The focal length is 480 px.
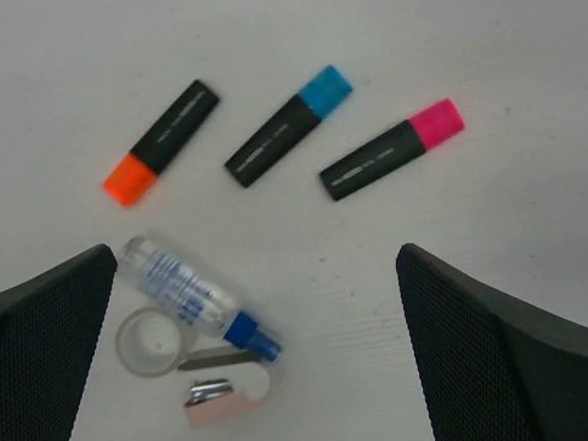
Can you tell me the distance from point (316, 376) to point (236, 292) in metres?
0.083

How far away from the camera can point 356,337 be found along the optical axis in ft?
1.128

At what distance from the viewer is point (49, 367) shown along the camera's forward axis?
0.106 m

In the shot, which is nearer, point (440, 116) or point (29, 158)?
point (440, 116)

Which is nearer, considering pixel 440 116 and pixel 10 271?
pixel 440 116

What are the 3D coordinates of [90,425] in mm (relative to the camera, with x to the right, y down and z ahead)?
(-150, 151, 347)

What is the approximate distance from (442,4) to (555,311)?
0.234 metres

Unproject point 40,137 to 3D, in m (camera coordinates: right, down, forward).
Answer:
(-0.191, -0.062, 0.346)

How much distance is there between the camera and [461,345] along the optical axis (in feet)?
0.350

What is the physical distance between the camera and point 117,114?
345 millimetres

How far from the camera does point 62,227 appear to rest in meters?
0.346

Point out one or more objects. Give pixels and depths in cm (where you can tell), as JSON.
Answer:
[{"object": "blue cap", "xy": [243, 329], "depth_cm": 32.2}, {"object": "small clear tape roll", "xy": [151, 340]}]

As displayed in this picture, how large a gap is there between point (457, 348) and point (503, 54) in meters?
0.298

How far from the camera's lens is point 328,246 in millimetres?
343

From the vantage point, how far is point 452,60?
1.117ft

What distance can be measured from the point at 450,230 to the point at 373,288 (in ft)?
0.225

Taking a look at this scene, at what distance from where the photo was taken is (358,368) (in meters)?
0.344
